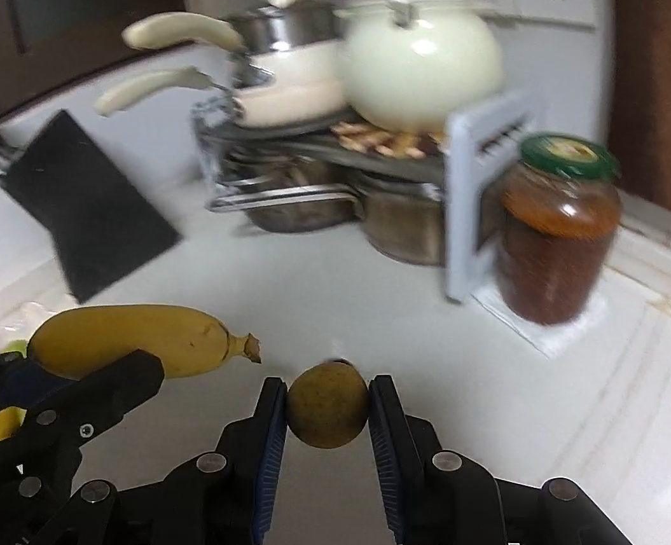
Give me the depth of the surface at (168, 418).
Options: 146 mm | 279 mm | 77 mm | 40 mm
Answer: 279 mm
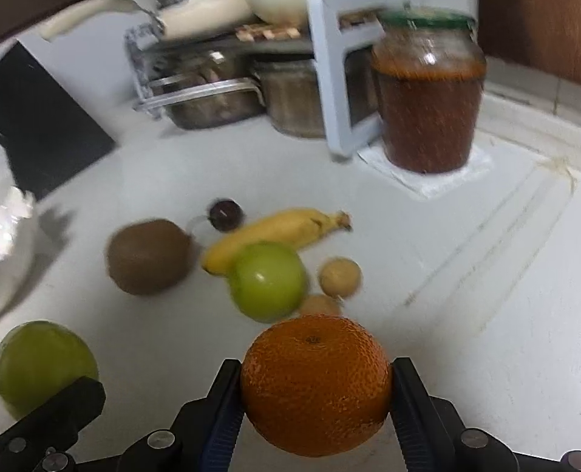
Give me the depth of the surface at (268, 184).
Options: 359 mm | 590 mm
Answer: 359 mm
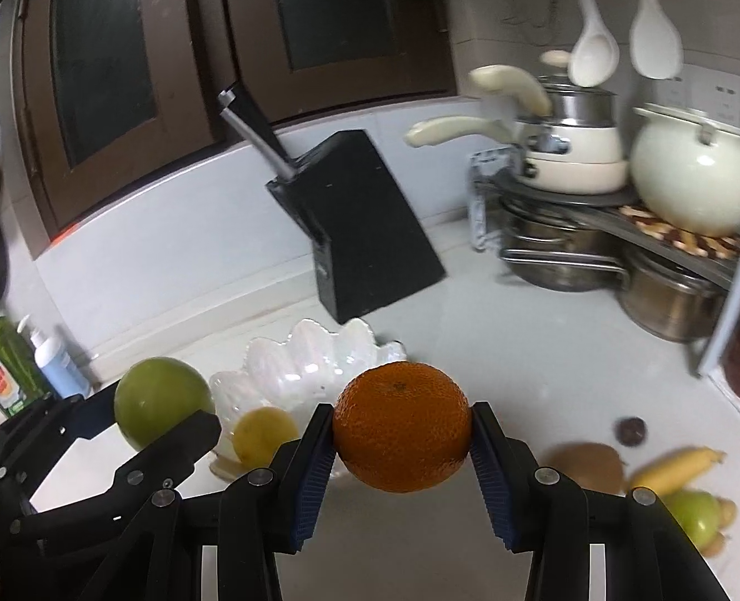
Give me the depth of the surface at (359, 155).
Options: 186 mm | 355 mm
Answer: 355 mm
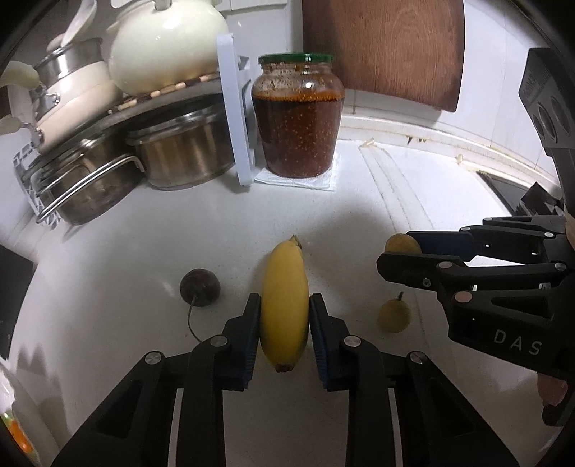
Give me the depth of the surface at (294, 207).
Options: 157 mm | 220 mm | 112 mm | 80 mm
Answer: 220 mm
